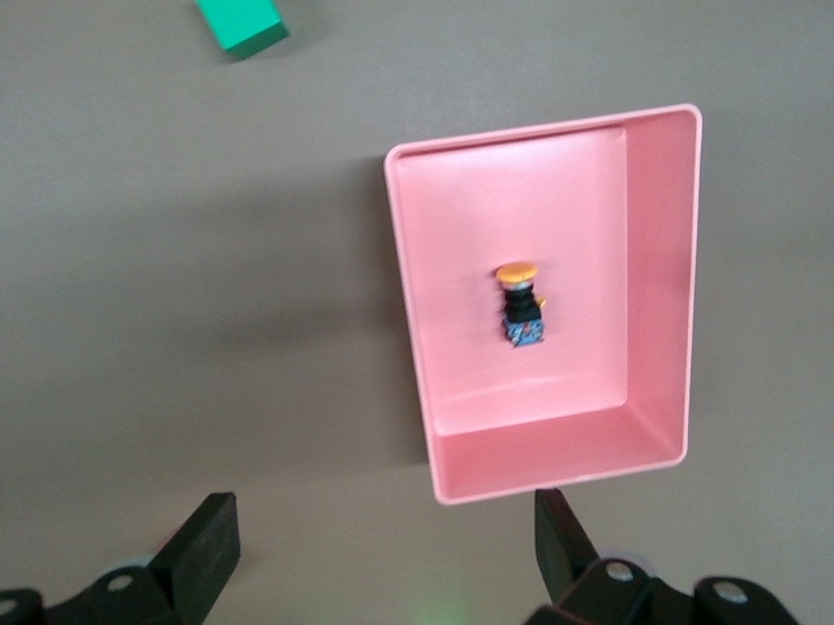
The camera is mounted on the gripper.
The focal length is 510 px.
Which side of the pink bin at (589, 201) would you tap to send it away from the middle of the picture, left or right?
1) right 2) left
2)
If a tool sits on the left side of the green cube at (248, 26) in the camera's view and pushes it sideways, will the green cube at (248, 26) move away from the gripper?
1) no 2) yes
1)
